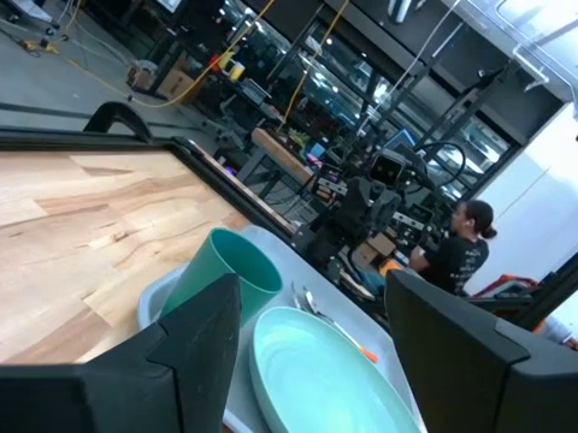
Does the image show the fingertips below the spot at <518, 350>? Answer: no
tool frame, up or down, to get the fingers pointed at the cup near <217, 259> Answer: down
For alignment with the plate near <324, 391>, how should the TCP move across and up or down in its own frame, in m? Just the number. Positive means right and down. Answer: (0.045, 0.279)
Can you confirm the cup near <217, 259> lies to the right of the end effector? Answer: no
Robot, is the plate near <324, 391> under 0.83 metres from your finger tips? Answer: yes
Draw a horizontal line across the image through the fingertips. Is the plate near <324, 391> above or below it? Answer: below
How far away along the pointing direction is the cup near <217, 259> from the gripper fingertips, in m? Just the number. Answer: 0.174
